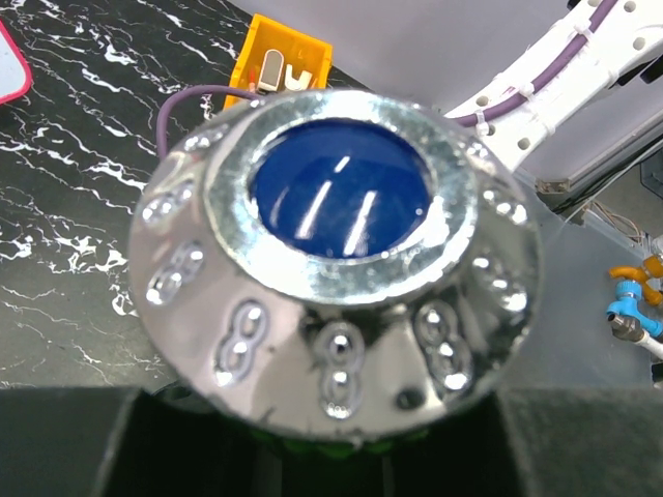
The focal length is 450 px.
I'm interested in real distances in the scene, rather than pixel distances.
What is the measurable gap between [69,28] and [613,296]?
0.93 metres

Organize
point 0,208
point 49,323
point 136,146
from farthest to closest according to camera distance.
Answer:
point 136,146
point 0,208
point 49,323

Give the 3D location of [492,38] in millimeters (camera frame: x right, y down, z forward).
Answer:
(247, -321, 682)

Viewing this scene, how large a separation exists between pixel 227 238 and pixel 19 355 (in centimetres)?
43.9

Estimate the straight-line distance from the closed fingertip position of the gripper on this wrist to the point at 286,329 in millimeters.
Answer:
92

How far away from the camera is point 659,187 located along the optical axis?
257.9 centimetres

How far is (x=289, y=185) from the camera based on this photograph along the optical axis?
68 millimetres

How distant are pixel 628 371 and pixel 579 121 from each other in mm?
406

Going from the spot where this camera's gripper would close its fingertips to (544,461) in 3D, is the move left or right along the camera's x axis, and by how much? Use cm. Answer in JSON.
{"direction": "right", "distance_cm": 2.3}

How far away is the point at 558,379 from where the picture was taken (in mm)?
628

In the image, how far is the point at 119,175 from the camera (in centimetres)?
52.0

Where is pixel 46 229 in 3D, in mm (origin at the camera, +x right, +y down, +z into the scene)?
(-295, -20, 459)

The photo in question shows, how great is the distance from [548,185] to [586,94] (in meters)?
0.61

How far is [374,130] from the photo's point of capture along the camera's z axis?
2.86 inches

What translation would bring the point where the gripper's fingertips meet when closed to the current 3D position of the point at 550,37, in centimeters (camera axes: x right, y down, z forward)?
(13.2, -14.5, 11.5)

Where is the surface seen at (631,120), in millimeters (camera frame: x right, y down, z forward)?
(470, -200, 692)

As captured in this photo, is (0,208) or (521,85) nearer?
(521,85)

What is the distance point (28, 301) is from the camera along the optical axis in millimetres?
422

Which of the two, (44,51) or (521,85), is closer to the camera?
(521,85)

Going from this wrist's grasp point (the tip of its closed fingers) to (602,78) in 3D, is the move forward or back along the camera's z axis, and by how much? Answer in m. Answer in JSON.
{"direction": "forward", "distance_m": 0.112}

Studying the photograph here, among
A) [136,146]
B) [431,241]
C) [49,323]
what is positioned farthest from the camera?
[136,146]

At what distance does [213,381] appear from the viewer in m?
0.06

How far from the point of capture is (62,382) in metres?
0.40

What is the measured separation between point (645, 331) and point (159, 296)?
830 mm

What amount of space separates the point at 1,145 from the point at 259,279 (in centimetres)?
56.1

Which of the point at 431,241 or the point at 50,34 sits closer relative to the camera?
the point at 431,241

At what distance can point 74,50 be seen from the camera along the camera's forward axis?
58.0 centimetres
